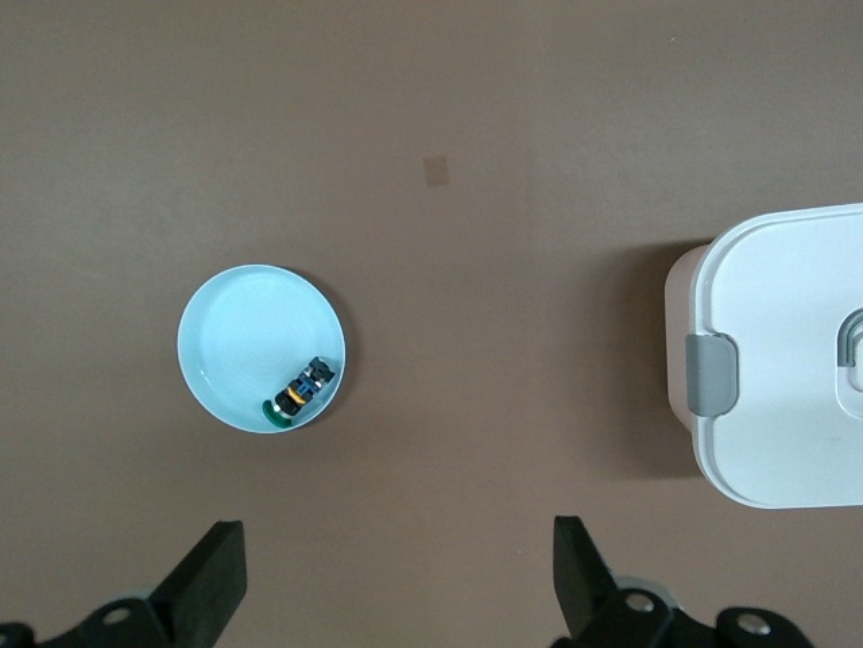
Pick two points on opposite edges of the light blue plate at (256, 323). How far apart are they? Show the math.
Actual span ≈ 18.3 cm
Edges: (261, 265), (261, 432)
Span in the image = 432 - 265 = 167 px
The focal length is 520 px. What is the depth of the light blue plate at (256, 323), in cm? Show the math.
Distance from the camera = focal length * actual span / span in the image = 520 * 18.3 / 167 = 57.0 cm
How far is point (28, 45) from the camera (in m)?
0.545
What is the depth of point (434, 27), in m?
0.520
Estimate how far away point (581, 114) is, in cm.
52.4
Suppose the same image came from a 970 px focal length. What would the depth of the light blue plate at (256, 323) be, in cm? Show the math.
Distance from the camera = focal length * actual span / span in the image = 970 * 18.3 / 167 = 106.3 cm
